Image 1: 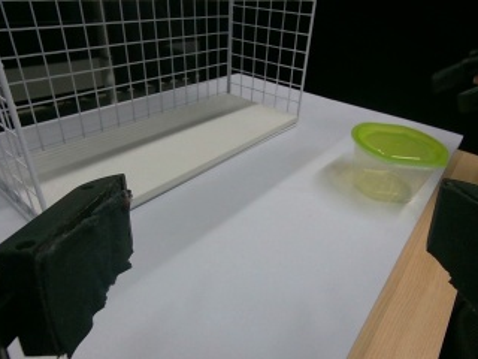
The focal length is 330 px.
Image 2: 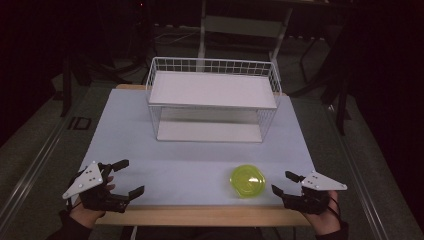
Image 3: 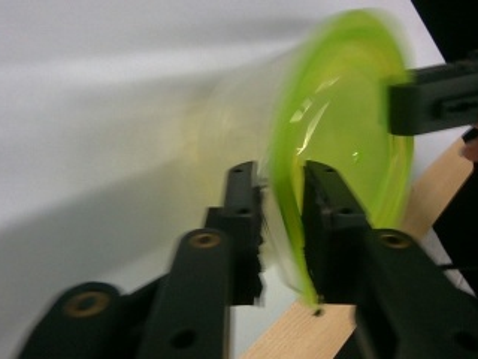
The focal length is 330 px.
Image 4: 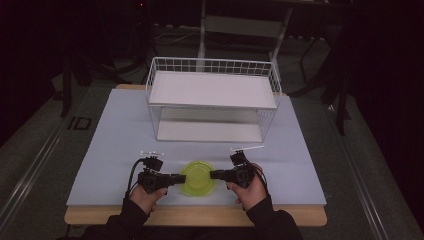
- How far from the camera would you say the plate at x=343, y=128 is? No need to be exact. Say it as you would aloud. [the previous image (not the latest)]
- fourteen centimetres
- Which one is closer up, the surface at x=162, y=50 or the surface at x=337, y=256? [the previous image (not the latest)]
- the surface at x=337, y=256
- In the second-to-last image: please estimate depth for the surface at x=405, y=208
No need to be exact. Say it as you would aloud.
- thirty centimetres
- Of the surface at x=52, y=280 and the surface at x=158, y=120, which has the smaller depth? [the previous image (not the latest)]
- the surface at x=52, y=280
